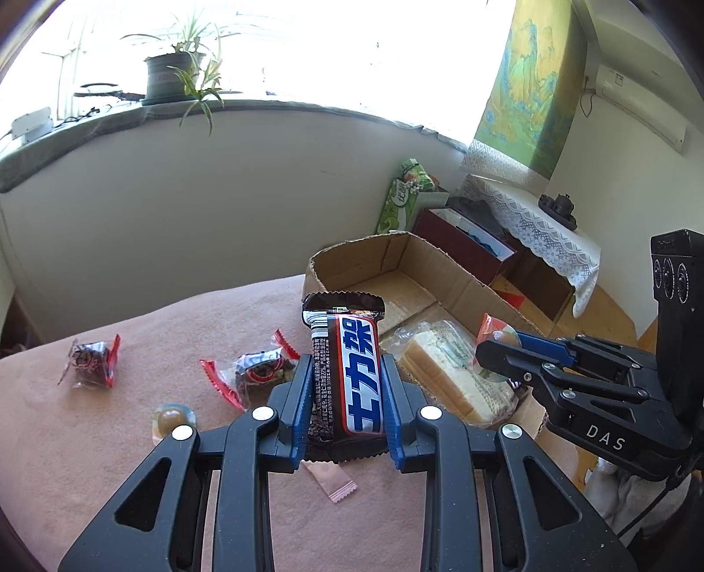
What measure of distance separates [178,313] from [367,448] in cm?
24.1

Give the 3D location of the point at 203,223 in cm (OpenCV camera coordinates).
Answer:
(-34.6, -16.4, 57.2)

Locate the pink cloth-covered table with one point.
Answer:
(132, 440)

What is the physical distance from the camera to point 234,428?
0.07 metres

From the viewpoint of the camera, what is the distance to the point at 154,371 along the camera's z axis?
0.19 m

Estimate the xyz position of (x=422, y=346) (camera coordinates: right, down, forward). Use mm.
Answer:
(64, 46, 219)

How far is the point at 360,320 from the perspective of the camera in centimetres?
12.1

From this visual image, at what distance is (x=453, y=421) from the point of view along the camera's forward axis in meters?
0.07

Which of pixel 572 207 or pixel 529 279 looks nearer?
pixel 572 207

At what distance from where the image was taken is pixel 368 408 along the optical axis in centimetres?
9.7

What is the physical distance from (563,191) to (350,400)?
2.39 m

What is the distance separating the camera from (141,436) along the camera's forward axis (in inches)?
5.69

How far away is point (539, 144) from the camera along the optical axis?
118.0 cm

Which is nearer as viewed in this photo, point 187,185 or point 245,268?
point 187,185

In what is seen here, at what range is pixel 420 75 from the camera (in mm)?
1269

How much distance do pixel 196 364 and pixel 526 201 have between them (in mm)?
1317

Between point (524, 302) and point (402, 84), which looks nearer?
point (524, 302)

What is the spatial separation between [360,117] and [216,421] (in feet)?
2.41
